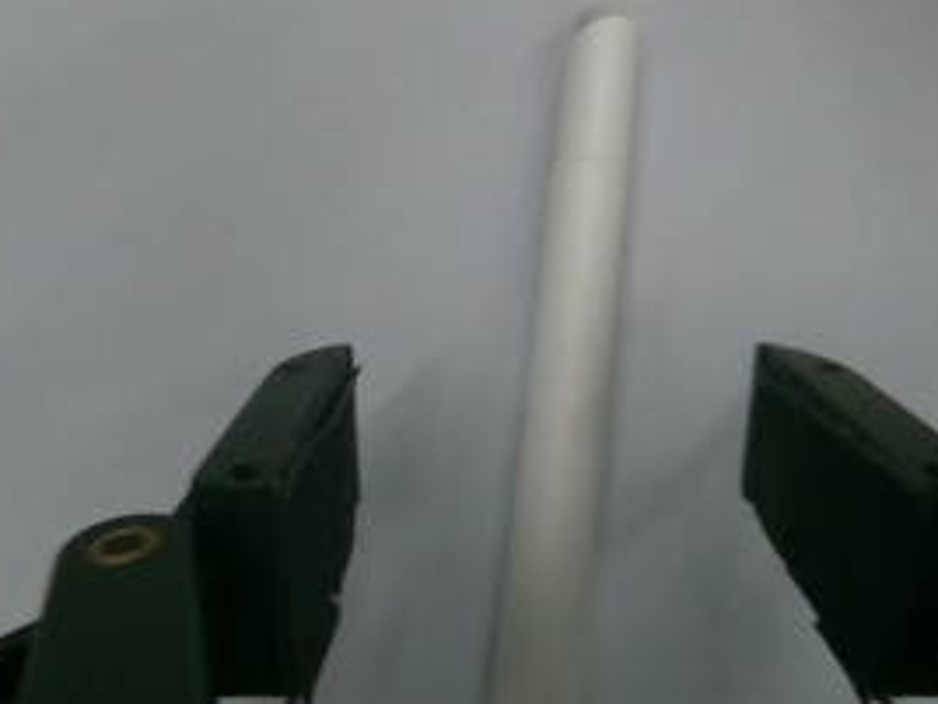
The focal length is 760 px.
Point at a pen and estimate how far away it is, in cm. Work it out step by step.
Position in the image: (579, 288)
Edges: (525, 391), (612, 400)
Apparent size = sqrt((612 - 525)**2 + (400 - 391)**2) = 87 px
Actual size ~ 1.4 cm
Depth = focal length * actual size / apparent size = 760 * 1.4 / 87 = 12.2 cm
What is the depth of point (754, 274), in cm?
12.9
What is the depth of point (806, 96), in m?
0.136
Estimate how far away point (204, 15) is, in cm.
14.4
